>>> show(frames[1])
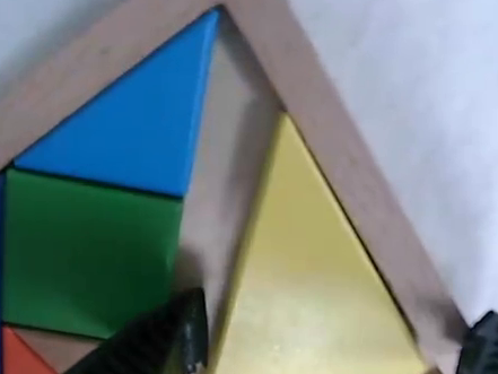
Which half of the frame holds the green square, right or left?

Left.

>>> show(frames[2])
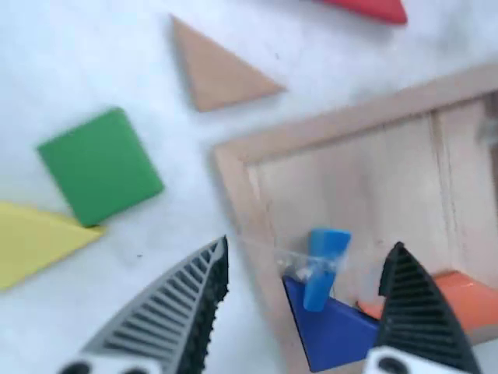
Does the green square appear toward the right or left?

Left.

